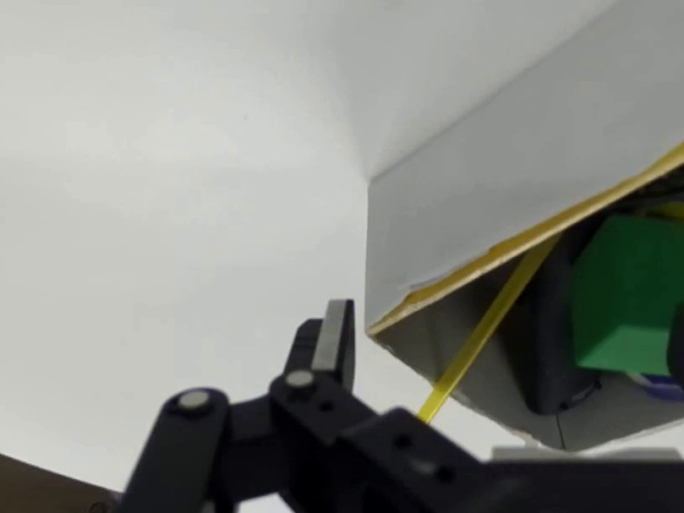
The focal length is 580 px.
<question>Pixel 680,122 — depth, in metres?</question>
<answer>~0.174 metres</answer>
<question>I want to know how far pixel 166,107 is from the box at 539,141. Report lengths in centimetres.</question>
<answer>~17.8 centimetres</answer>
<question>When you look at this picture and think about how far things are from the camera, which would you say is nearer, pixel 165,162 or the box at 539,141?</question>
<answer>The box at 539,141</answer>
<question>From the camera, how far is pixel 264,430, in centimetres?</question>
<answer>~11.1 centimetres</answer>
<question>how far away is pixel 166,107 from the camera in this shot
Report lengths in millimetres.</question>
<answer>~290 millimetres</answer>
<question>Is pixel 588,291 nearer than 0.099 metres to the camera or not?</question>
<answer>Nope</answer>
